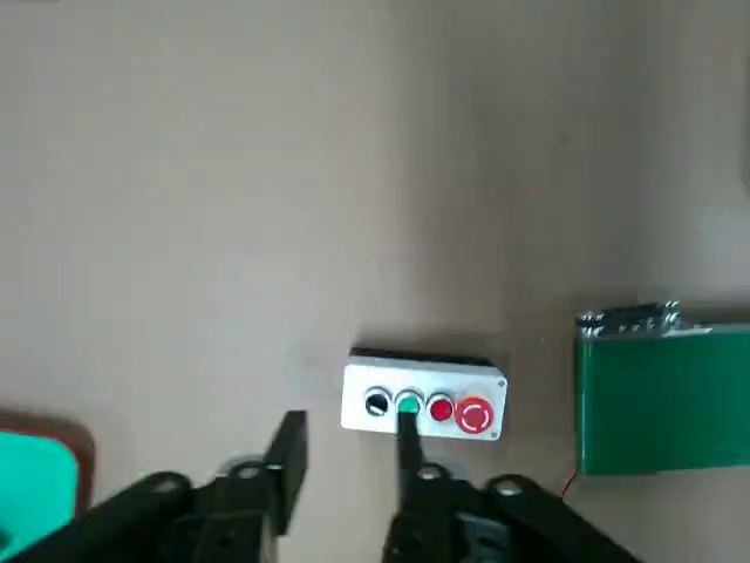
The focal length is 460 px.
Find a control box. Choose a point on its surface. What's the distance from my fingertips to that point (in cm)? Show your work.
Where the fingertips would meet: pixel (352, 435), depth ~ 15.6 cm
Control box: pixel (454, 395), depth ~ 47.5 cm
Forward = object depth - fingertip depth = 47.5 - 15.6 = 31.9 cm
Right of the fingertips ~ 8.9 cm
Down from the fingertips ~ 6.2 cm
Straight-line distance = sqrt(forward**2 + right**2 + down**2) = sqrt(31.9**2 + 8.9**2 + 6.2**2) = 33.7 cm
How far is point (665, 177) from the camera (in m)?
0.510
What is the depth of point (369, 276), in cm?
52.5
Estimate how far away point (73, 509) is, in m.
0.541
